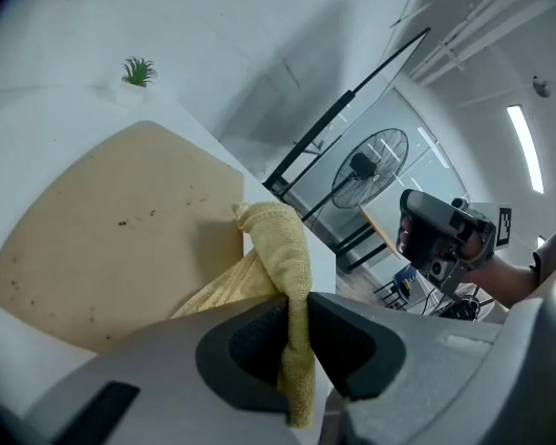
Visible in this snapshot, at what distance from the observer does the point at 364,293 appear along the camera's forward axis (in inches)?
85.27

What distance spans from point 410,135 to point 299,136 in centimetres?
195.8

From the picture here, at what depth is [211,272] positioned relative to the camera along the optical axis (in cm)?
11.5

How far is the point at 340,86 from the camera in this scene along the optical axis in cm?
111.7

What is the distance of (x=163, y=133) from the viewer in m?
0.158

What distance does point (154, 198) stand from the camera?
0.116 m

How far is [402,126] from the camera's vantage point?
1.812m

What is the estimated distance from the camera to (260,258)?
120 mm

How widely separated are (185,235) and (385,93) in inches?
122.92

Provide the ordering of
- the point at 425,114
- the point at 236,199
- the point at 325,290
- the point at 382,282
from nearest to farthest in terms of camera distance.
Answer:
the point at 236,199
the point at 325,290
the point at 425,114
the point at 382,282

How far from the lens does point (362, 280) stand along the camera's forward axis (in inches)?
93.54

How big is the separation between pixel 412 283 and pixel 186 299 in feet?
12.083

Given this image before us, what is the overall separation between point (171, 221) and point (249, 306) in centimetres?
8.8

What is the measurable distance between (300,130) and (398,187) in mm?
1986

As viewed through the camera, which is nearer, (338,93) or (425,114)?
(338,93)

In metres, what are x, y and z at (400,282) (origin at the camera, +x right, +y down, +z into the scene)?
(2.064, 1.088, 2.186)

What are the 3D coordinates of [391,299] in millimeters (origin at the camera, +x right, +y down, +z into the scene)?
(2137, 1541, 2448)

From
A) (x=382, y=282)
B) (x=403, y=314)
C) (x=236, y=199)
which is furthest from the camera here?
(x=382, y=282)

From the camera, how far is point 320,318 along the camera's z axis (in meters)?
0.087

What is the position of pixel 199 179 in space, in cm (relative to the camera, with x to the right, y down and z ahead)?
(-8.7, -4.5, 16.5)

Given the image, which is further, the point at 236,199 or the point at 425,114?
the point at 425,114

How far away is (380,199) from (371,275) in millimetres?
1496

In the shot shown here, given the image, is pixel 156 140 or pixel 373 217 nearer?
pixel 156 140
